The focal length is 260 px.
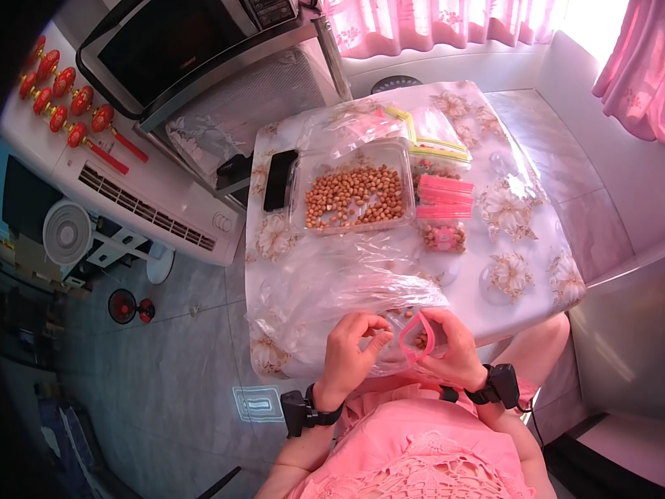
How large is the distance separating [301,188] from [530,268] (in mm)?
478

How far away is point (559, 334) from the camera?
34.6cm

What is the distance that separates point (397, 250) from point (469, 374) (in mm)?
225

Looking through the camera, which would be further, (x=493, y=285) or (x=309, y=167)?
(x=309, y=167)

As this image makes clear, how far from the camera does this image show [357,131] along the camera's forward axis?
0.43 metres

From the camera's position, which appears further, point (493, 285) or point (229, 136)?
point (229, 136)

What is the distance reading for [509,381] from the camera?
0.827ft

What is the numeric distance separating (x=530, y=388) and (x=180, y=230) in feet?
4.04

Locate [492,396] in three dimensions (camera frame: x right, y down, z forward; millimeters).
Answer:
(218, 215, 266)

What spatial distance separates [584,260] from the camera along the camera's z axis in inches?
27.38

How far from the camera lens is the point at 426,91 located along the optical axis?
53.3 cm

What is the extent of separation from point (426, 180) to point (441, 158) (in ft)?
0.21

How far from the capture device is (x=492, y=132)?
44.0 cm

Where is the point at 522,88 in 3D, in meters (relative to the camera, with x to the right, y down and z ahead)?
(1.190, -1.061, 1.052)

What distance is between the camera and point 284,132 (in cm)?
61.5

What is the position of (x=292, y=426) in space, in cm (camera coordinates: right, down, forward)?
(-6.6, 24.5, 28.9)

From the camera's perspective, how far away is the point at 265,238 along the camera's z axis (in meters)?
0.53

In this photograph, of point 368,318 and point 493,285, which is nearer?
point 368,318

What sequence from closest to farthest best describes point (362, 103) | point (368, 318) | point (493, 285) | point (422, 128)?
point (368, 318) → point (493, 285) → point (422, 128) → point (362, 103)

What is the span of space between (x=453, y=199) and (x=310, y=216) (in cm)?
26.8

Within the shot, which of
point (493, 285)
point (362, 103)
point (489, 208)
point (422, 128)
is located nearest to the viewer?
point (493, 285)

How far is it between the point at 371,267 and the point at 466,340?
6.81 inches

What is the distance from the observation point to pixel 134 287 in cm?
153.1
